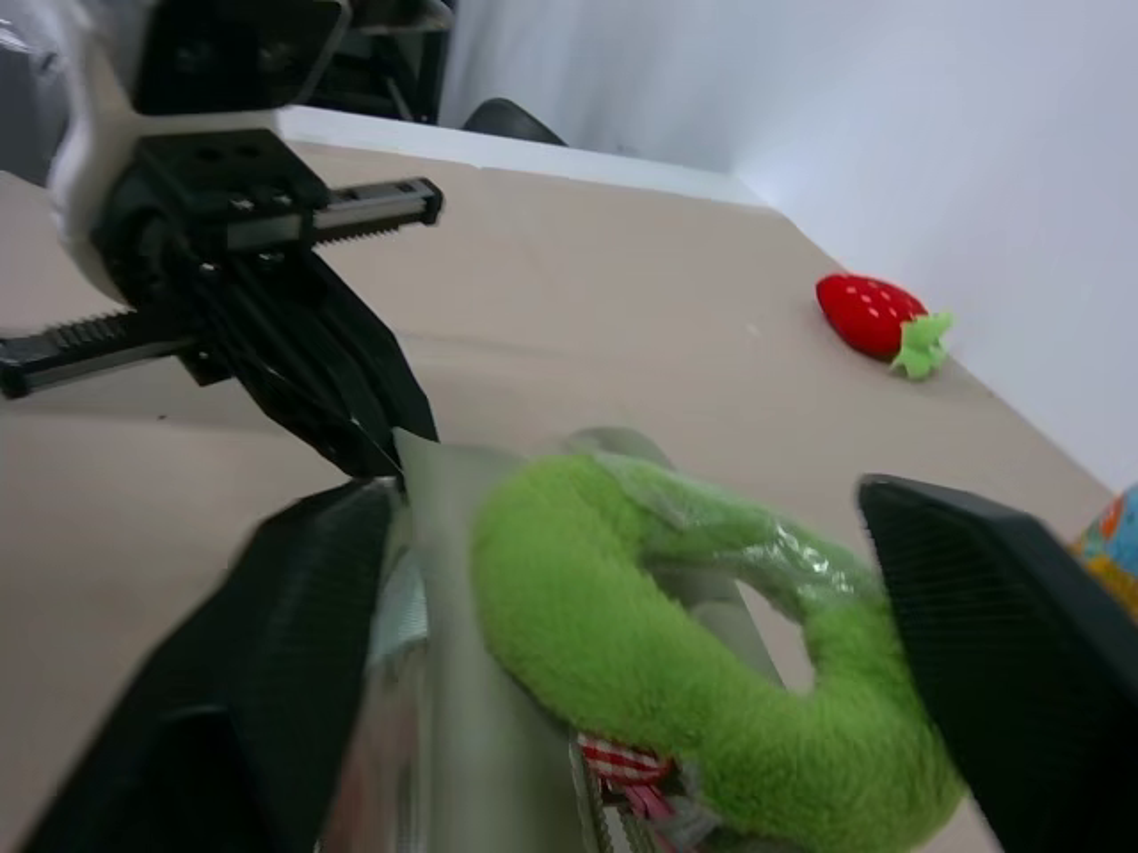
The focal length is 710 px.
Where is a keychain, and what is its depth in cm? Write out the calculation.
Pixel: (710, 647)
Endpoints: (493, 495), (959, 803)
Size in the image = √((959 − 493)² + (803 − 495)²) = 559 px
Real size ≈ 6.8 cm
Depth = focal length × real size / size in the image = 710 × 6.8 / 559 = 8.6 cm
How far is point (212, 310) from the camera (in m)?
0.16
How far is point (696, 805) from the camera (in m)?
0.08
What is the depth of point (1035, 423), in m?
0.57
